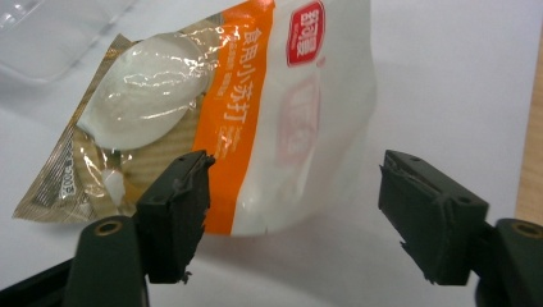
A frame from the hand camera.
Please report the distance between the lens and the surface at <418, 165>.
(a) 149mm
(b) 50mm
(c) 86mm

c

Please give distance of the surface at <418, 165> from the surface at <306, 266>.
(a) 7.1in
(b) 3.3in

b

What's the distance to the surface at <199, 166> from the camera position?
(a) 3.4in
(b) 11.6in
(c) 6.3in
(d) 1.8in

a

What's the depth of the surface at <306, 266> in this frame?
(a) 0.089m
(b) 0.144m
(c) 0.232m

b

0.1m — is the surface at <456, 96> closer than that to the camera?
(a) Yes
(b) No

b

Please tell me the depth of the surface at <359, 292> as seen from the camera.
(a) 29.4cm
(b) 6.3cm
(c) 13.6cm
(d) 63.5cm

c

